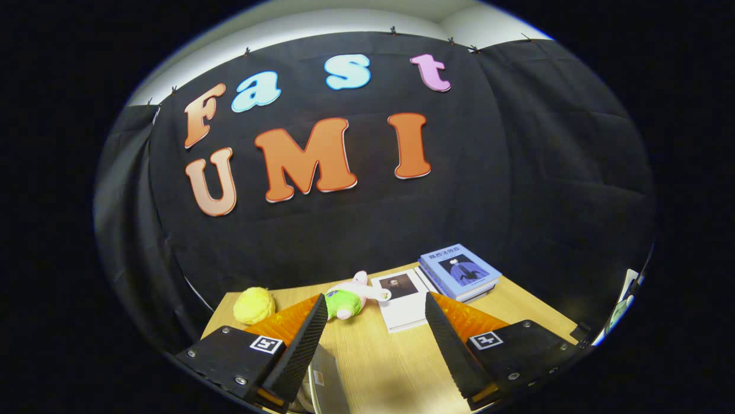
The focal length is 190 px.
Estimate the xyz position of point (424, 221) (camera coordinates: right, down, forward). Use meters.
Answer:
(0.251, 0.074, 0.827)

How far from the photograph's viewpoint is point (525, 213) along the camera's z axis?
73.2 cm

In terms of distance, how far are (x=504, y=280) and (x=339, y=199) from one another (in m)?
0.71

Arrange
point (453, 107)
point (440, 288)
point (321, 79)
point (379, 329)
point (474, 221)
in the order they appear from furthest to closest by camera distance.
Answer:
point (474, 221) > point (453, 107) > point (321, 79) > point (440, 288) > point (379, 329)

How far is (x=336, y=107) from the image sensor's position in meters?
0.67

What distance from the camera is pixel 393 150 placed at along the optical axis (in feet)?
2.43

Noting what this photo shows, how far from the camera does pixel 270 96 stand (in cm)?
61.0

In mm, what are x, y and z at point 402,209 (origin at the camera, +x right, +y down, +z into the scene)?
(144, 14, 798)

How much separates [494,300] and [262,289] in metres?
0.77

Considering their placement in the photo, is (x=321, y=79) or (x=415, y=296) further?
(x=321, y=79)

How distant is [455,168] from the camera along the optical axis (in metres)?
0.80

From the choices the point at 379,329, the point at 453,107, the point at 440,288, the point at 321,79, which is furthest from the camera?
the point at 453,107

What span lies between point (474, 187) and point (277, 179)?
2.833 feet

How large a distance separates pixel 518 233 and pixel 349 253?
85.8cm

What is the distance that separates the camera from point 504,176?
0.82 m

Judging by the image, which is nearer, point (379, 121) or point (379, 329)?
point (379, 329)

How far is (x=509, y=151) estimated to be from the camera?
2.485 feet

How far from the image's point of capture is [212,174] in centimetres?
63.1

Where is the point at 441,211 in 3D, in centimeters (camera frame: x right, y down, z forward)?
(33.2, 2.2, 83.2)

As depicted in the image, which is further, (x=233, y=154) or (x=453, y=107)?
(x=453, y=107)

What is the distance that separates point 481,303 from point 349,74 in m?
1.08

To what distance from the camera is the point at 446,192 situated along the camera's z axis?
816mm

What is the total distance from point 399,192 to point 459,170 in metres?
0.32
